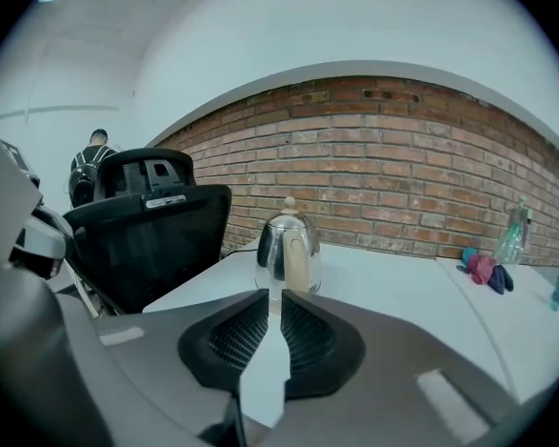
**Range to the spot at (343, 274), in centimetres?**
42.4 centimetres

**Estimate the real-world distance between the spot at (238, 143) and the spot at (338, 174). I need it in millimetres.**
539 millimetres

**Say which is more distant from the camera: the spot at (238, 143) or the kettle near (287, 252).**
the spot at (238, 143)

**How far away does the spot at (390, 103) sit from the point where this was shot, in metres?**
0.368 metres

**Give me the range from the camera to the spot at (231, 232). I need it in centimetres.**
88.1 centimetres

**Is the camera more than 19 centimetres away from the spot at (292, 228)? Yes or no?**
yes

